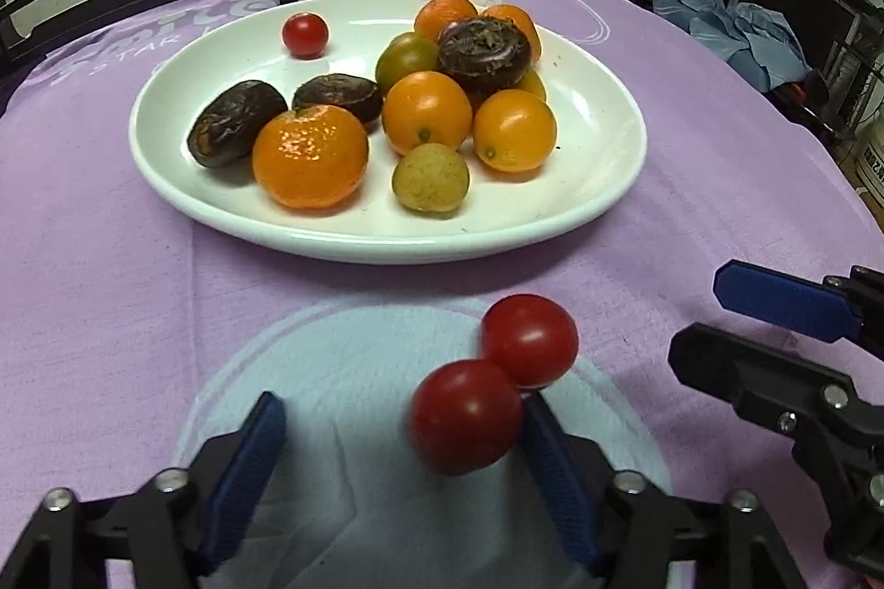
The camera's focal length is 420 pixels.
Seen from the wrist camera, is moving the cherry tomato at (527, 333) toward the purple cloth at (42, 321) a move to the right or to the left?
A: left
B: right
Answer: A
with the white plate at (596, 160) as reference, is the purple cloth at (42, 321) up or down in the image
A: up
B: down
Answer: B
Against the white plate at (596, 160), is the cherry tomato at (527, 333) farther from or nearer to the camera? Select farther or closer.
A: farther
B: closer
Answer: B
With the gripper camera view in mind, would the red tomato at (466, 408) be narrower than 0.02 m?
A: No
B: Yes
Answer: A
With the red tomato at (466, 408) as the reference, is the white plate at (596, 160) down or up on screen?
A: up
B: down
Answer: A
In the wrist camera image, does the red tomato at (466, 408) need to be moved right or left to be at the purple cloth at (42, 321)?
A: right
B: left
Answer: B
From the camera's view, to reach the white plate at (596, 160), which way must the purple cloth at (42, 321) travel horizontally?
A: left
B: right
Answer: B
To get the cherry tomato at (527, 333) to the white plate at (596, 160), which way does it have to go in the frame: down or up?
A: down
B: up
Answer: B
